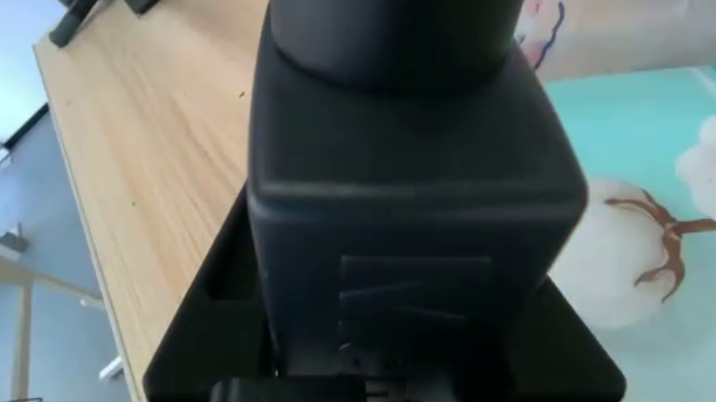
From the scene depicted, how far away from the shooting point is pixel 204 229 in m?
0.293

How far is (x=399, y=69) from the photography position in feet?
0.178

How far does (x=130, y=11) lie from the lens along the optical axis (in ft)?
2.105

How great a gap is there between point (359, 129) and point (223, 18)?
1.632 ft

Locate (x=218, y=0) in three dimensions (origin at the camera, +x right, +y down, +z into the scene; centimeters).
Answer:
(-17.2, -24.6, 52.6)

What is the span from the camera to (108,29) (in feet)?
2.072

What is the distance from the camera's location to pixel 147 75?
18.93 inches

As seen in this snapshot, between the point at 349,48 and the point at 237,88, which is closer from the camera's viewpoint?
the point at 349,48

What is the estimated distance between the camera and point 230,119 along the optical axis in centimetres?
35.8

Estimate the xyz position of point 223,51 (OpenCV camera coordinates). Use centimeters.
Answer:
(-13.6, -15.2, 43.6)

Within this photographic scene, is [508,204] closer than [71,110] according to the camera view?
Yes

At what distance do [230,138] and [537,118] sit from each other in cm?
31.3

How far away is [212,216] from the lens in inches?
11.67

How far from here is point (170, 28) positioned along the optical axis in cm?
53.4

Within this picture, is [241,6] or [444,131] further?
[241,6]

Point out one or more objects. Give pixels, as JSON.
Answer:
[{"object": "teal tissue pack", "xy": [656, 171]}]

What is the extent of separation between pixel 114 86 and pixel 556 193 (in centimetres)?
56.3
